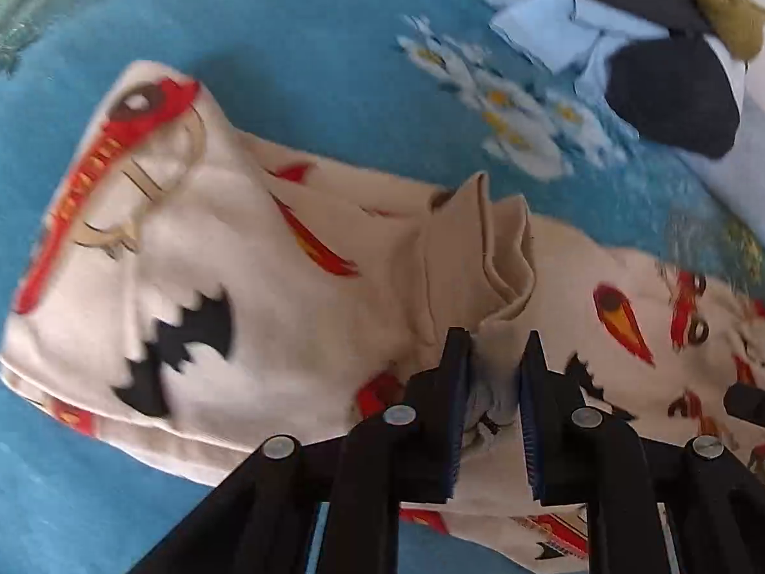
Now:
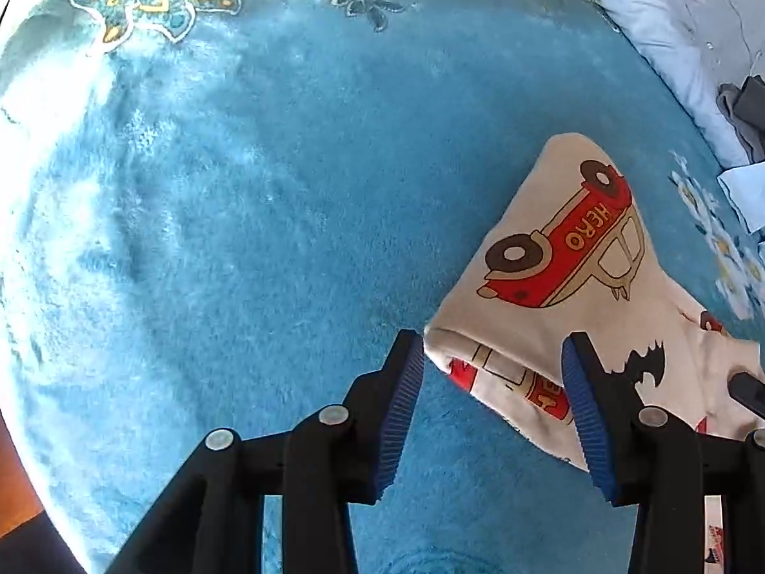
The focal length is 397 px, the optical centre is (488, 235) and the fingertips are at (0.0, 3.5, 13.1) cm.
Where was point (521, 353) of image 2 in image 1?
[33, 375]
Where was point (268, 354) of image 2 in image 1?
out of view
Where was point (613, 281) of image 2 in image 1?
[103, 237]
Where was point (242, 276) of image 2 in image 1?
out of view
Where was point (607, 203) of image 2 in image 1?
[125, 134]
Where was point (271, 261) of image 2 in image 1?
out of view
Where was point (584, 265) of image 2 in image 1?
[70, 234]
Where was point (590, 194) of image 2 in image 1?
[104, 134]
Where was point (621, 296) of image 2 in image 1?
[126, 251]
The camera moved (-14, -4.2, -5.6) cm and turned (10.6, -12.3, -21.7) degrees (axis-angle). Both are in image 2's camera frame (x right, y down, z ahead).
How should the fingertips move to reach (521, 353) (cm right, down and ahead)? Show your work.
In image 1: (33, 375)
Lens distortion: too large to triangulate
Depth by eye ~ 13.0 cm
Right of the camera = (x - centre x) * depth / focal length = (521 - 488) * 13.0 / 397 = 1.1 cm
Down from the camera = (y - centre y) * depth / focal length = (353 - 235) * 13.0 / 397 = 3.9 cm
From the fingertips = (right, down, depth) - fingertips = (1.1, 3.9, 13.0) - (0.0, 3.5, 13.1) = (1.1, 0.4, -0.1) cm
Between the fingers? yes
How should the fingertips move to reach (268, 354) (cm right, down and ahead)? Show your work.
In image 1: out of view, so can't triangulate
Depth by eye ~ 11.3 cm
Right of the camera ~ -7.3 cm
Down from the camera ~ 4.0 cm
From the fingertips = (right, down, depth) - fingertips = (-7.3, 4.0, 11.3) - (0.0, 3.5, 13.1) = (-7.3, 0.5, -1.8) cm
Between the fingers? no
